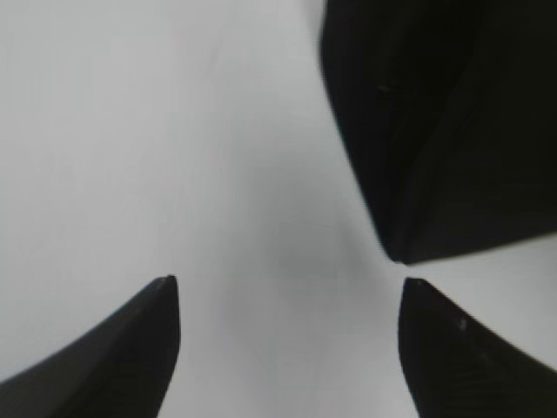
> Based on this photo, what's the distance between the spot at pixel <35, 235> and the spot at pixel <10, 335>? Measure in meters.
They're about 0.063 meters apart.
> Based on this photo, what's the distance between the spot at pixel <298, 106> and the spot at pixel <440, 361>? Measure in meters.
They're about 0.209 meters apart.
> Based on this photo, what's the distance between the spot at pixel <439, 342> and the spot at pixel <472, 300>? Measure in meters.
They're about 0.172 meters apart.
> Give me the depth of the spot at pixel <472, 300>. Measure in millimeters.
Roughly 243 millimeters from the viewpoint.
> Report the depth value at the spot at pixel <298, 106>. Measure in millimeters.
It's roughly 278 millimeters from the lens.
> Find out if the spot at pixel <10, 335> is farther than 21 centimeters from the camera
yes
